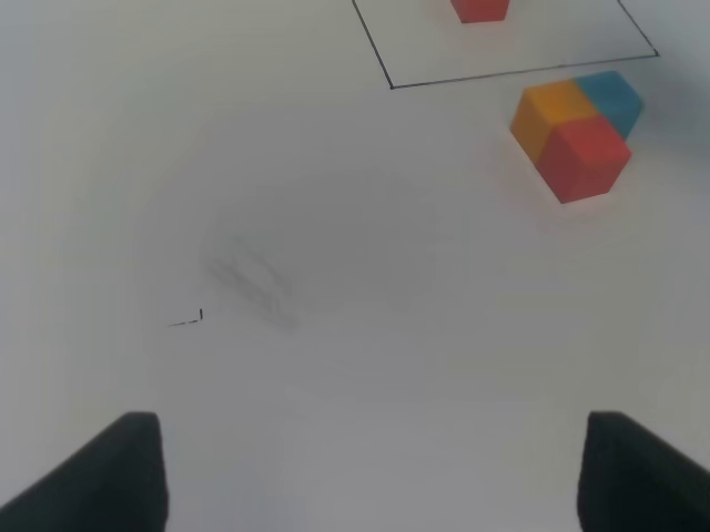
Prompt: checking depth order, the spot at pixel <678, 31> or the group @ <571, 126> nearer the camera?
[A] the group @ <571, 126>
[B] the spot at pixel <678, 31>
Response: [A]

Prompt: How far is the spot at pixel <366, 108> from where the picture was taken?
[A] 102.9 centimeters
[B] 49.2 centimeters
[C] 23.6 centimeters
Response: [B]

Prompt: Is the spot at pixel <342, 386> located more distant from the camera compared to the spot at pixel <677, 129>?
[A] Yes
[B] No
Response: [B]

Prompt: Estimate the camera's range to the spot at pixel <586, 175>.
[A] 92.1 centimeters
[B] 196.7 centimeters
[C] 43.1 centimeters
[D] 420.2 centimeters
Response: [C]

